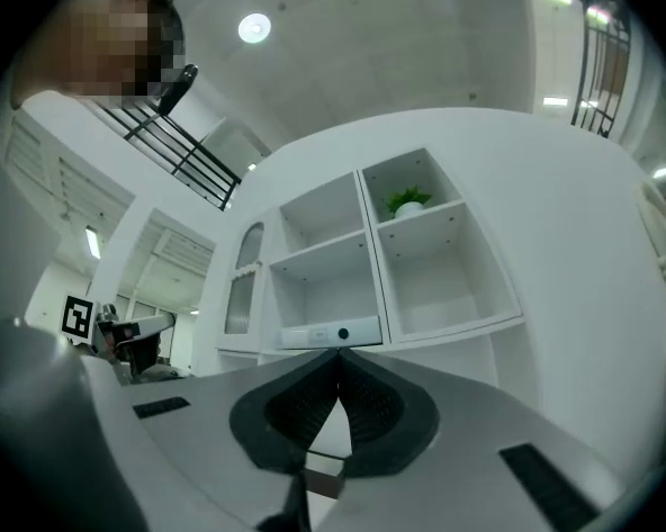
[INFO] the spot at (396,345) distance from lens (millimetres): 322
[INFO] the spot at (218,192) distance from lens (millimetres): 2021
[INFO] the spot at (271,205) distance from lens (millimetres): 1342
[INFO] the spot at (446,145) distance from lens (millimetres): 750
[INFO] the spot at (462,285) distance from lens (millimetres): 487
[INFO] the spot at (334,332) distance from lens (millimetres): 394
